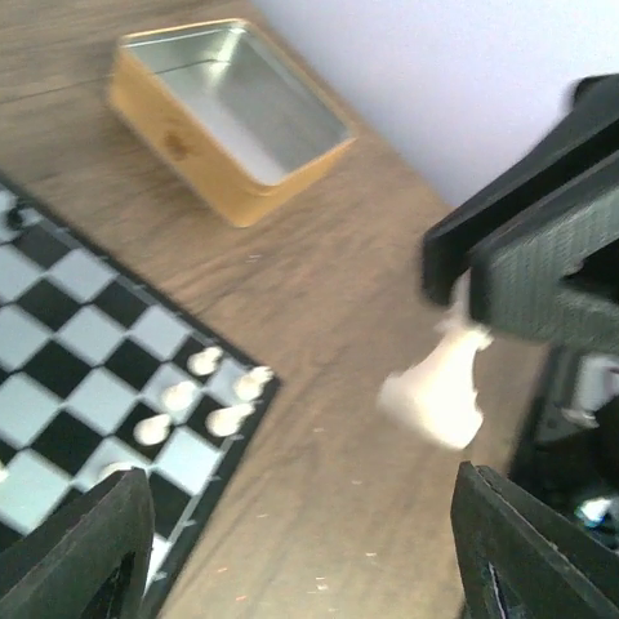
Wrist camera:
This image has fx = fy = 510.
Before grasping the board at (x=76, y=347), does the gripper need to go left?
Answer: yes
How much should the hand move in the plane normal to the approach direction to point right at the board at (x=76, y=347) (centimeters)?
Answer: left 13.9 centimeters; down 7.9 centimeters
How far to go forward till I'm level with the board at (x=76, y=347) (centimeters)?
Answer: about 20.2 centimeters
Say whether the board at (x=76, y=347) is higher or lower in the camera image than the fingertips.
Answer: higher
